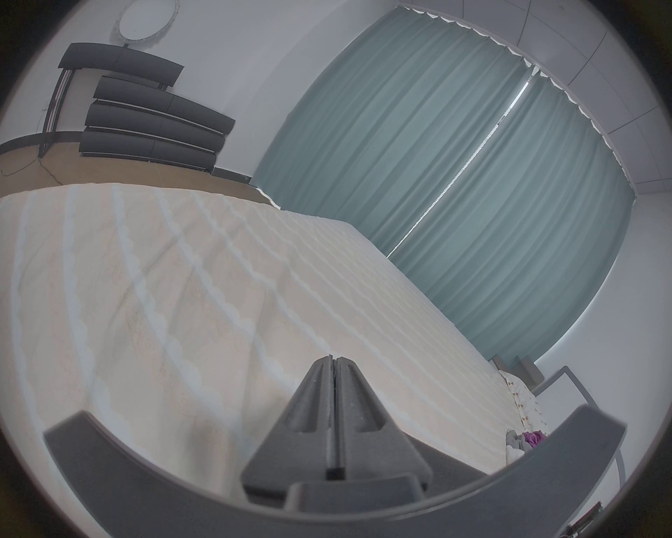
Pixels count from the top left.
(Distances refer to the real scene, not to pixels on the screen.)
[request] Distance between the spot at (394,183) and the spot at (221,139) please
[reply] About 1.551 m, straight-line.
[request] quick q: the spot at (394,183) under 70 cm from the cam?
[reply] no
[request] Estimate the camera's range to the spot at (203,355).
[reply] It's roughly 0.131 m from the lens.
